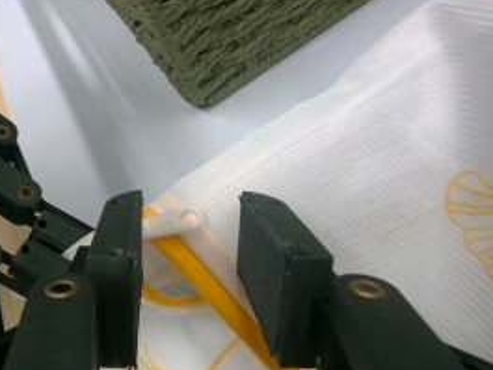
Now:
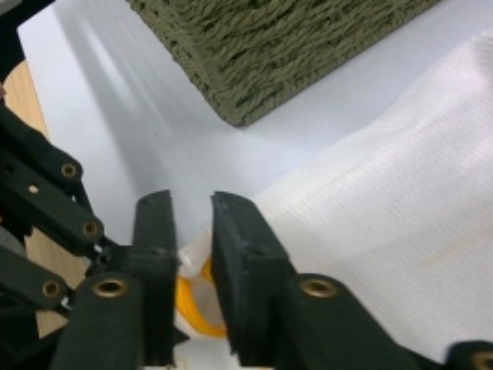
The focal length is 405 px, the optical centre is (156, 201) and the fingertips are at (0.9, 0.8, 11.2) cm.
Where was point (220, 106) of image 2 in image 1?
[183, 87]
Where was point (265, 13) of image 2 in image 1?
out of view
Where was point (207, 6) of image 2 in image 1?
out of view
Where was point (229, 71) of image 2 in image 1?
[190, 50]
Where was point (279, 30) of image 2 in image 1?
[240, 7]
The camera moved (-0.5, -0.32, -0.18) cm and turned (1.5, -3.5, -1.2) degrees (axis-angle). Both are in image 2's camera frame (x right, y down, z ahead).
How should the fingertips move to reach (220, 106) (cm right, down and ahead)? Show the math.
In image 1: (183, 87)
Lens distortion: small
Without the rotation = (183, 87) rotated by (-1.5, 3.5, 1.2) degrees = (210, 99)
Disparity in x = 210 − 220 = -10 px
Pixels from centre = 210 − 156 = 54 px
Depth = (focal length × move right − pixels from centre × move ahead) / disparity = (405 × (-0.5) − 54 × (-0.18)) / (-10) = (-202.5 − (-9.72)) / (-10) = -192.78 / (-10) = 19.3 cm
Right of the camera = (x − centre x) × depth / focal length = (220 − 156) × 19.3 / 405 = 3.0 cm
Down from the camera = (y − centre y) × depth / focal length = (106 − 201) × 19.3 / 405 = -4.5 cm
Offset = (right, down, depth) − fingertips = (3.0, -4.5, 19.3) − (0.9, 0.8, 11.2) = (2.1, -5.3, 8.1) cm
Would closing now pinch that exact spot? no
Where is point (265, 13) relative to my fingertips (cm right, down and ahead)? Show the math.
In image 1: out of view, so can't triangulate
Depth by eye ≈ 15.0 cm
Right of the camera = (x − centre x) × depth / focal length = (265 − 156) × 15.0 / 405 = 4.0 cm
Down from the camera = (y − centre y) × depth / focal length = (13 − 201) × 15.0 / 405 = -7.0 cm
Offset = (right, down, depth) − fingertips = (4.0, -7.0, 15.0) − (0.9, 0.8, 11.2) = (3.1, -7.8, 3.8) cm
Would closing now pinch that exact spot? no
